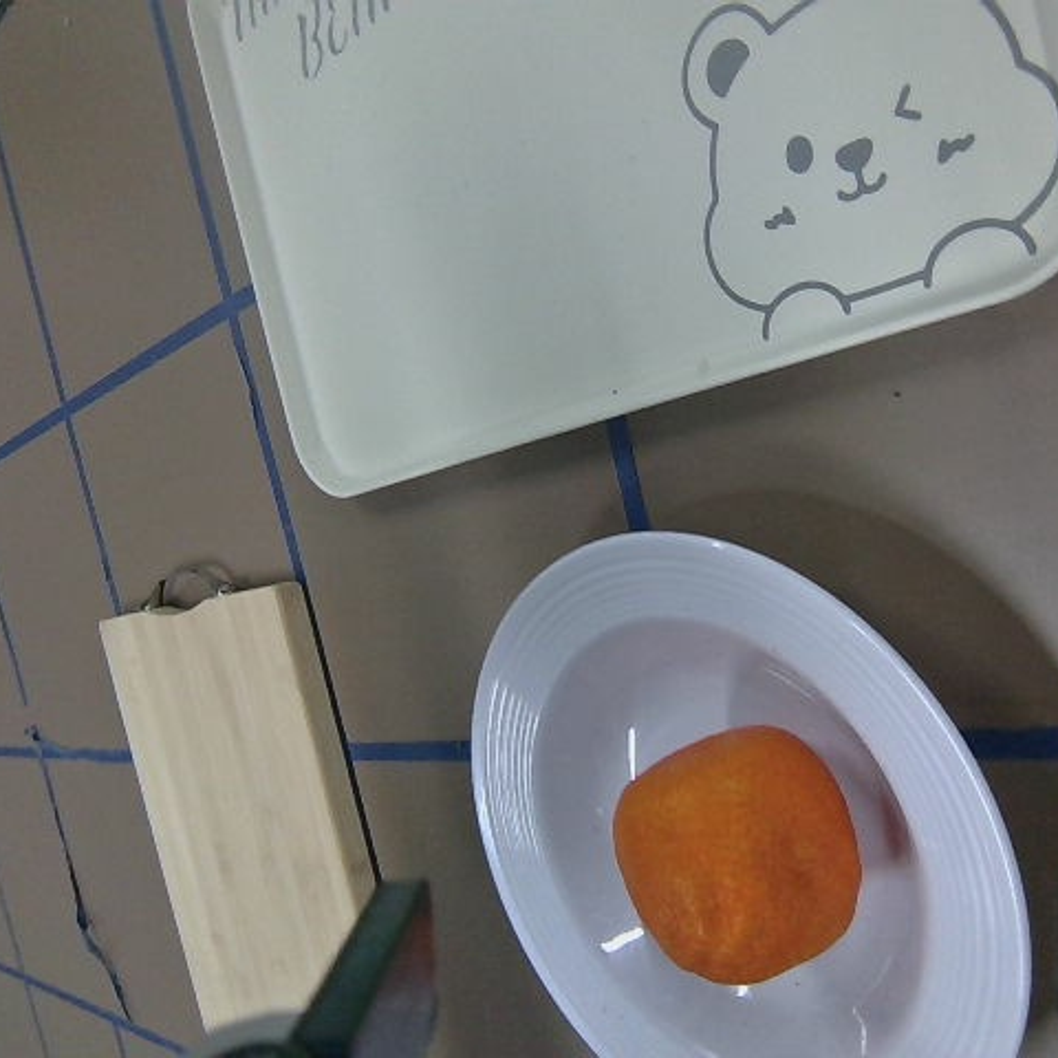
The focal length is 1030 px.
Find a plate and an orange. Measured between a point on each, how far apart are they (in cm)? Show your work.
Plate: at (655, 640), depth ≈ 34.4 cm
Orange: at (735, 832), depth ≈ 28.5 cm
Difference in the image plane ≈ 5.2 cm
Depth difference = 34.4 − 28.5 = 5.9 cm
Distance = √(difference in the image plane² + depth difference²) = √(5.2² + 5.9²) = 7.9 cm
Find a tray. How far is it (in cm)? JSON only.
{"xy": [523, 225], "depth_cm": 37.8}
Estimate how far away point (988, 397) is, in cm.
28.2
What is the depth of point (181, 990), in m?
0.73
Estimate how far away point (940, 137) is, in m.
0.28
